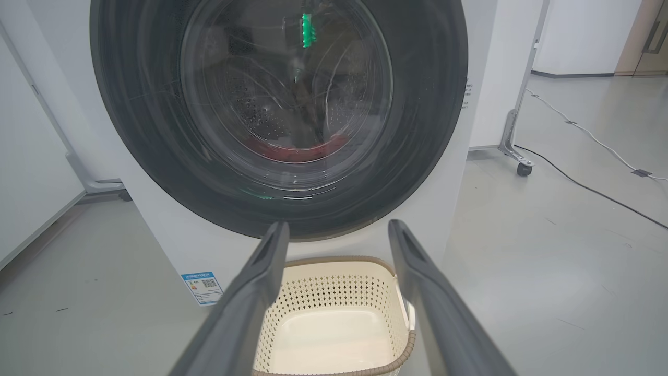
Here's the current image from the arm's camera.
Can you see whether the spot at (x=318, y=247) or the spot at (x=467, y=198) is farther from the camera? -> The spot at (x=467, y=198)
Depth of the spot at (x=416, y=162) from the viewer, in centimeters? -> About 39.1 cm
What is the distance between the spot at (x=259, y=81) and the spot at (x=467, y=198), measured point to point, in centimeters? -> About 87.0 cm
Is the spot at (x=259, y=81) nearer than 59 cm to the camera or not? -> Yes
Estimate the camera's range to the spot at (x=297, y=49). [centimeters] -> About 36.9 cm
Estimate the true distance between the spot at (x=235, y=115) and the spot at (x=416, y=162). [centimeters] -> About 29.9 cm
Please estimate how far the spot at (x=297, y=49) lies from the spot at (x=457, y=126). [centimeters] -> About 27.4 cm
